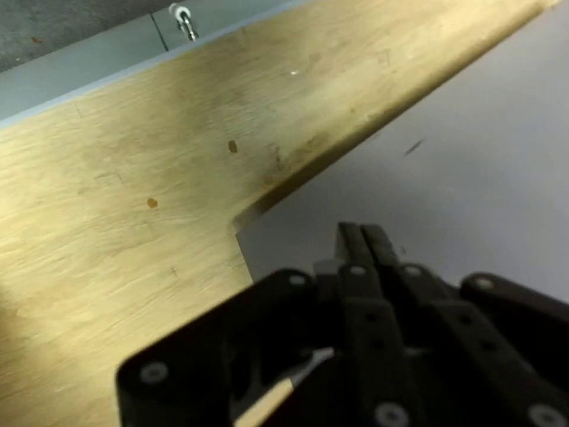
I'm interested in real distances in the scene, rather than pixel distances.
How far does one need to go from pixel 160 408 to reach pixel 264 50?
1.268 ft

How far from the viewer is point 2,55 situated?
1379 mm

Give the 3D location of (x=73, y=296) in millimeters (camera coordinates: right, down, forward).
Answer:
(-233, 91, 472)

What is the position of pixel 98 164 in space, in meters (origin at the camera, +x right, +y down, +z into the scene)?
(-0.181, -0.047, 0.418)

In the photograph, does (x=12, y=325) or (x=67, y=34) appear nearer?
(x=12, y=325)

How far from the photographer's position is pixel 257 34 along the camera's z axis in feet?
1.33

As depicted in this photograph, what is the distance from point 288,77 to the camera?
435mm

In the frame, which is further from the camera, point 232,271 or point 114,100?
point 232,271

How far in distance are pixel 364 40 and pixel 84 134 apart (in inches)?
11.36

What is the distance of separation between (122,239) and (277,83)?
0.23 meters

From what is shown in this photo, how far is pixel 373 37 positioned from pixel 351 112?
0.253ft

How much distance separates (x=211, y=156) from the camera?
449mm

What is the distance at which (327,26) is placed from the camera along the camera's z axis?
1.389ft

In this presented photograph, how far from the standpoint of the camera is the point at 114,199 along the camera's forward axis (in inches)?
17.26

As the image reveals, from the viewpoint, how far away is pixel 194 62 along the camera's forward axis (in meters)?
0.40

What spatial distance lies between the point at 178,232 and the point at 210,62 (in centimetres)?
18.3

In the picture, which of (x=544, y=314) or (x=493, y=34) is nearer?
(x=544, y=314)

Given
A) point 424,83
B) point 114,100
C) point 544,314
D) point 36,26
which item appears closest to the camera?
point 544,314

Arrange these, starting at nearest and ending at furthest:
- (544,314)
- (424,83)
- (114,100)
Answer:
1. (544,314)
2. (114,100)
3. (424,83)

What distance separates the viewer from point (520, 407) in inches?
2.78

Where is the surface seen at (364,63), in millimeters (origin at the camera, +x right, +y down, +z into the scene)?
(83, -156, 455)

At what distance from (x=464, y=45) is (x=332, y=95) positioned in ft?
0.53

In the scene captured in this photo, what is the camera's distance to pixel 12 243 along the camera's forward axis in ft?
1.40
